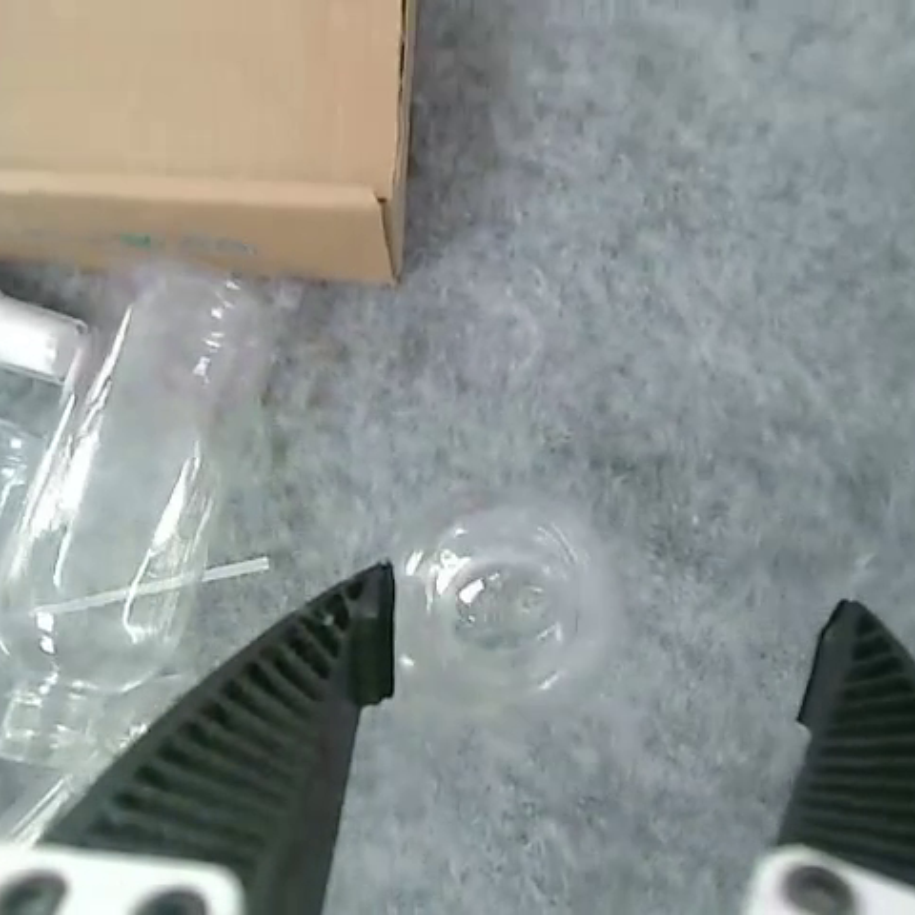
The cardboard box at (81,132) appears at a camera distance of 23.9cm.
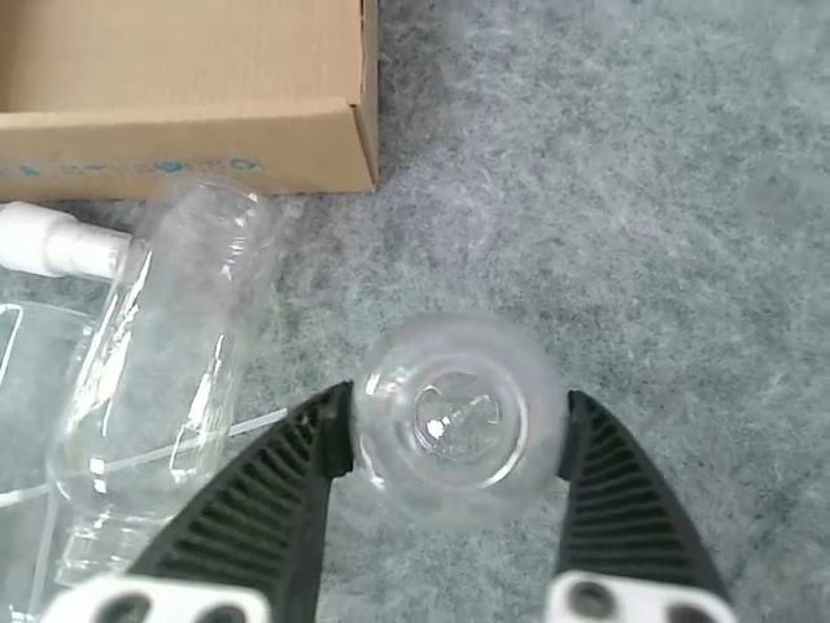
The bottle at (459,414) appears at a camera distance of 12.4cm.
